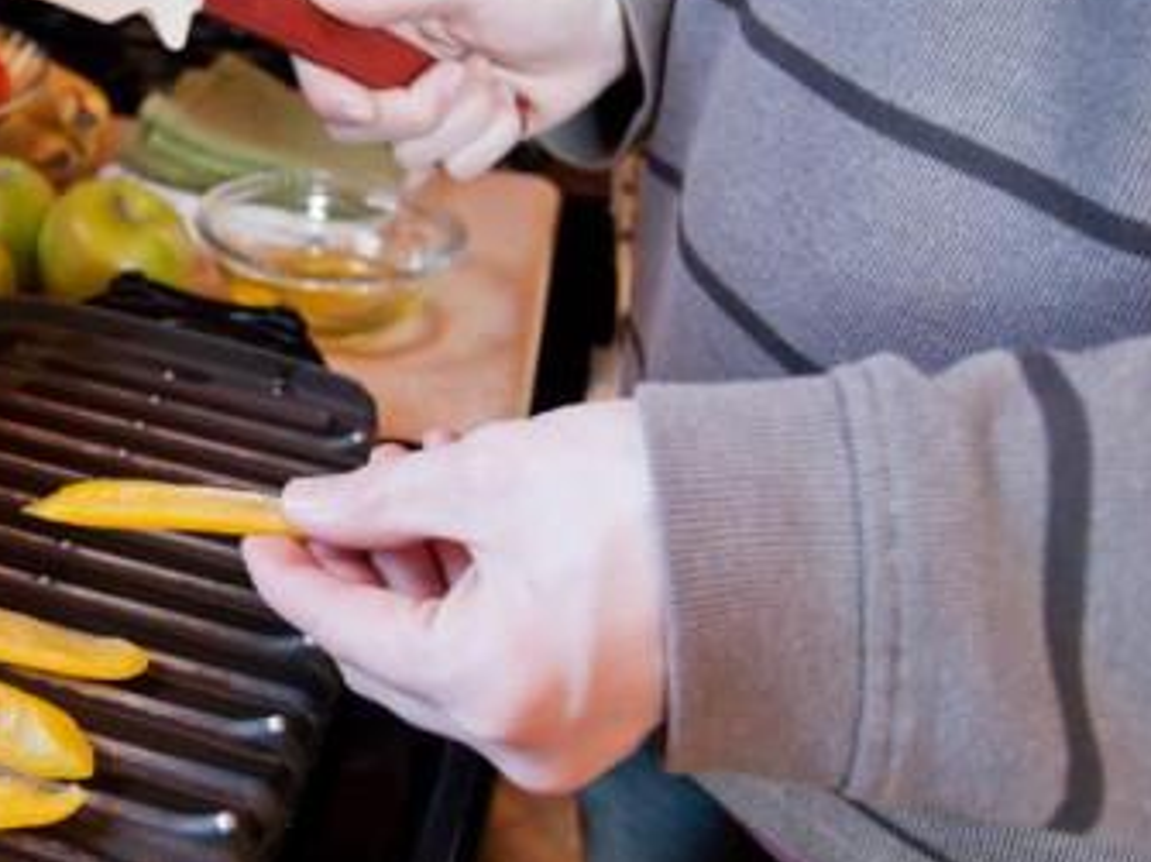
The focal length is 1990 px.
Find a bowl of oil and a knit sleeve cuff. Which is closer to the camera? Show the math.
Bowl of oil: pixel (328, 245), depth: about 100.7 cm
Knit sleeve cuff: pixel (757, 578), depth: about 51.1 cm
Comparison: 51.1 < 100.7
Answer: knit sleeve cuff
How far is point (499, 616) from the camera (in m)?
0.53
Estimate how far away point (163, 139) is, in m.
1.10
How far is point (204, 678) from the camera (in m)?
0.64
